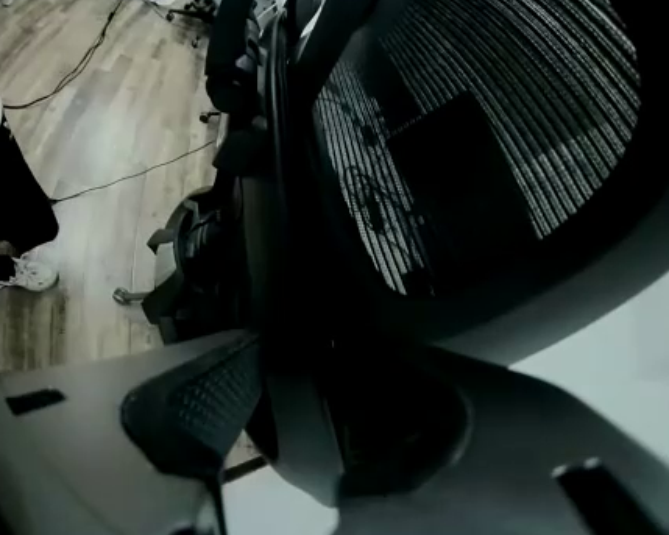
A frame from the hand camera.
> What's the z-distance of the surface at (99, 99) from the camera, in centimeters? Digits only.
62.6
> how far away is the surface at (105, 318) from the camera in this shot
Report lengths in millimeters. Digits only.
644
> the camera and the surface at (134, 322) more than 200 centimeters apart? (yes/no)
no
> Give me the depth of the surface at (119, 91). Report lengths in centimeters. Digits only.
70.6
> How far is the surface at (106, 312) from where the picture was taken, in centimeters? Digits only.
65.2
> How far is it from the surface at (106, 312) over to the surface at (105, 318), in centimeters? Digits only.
2.5
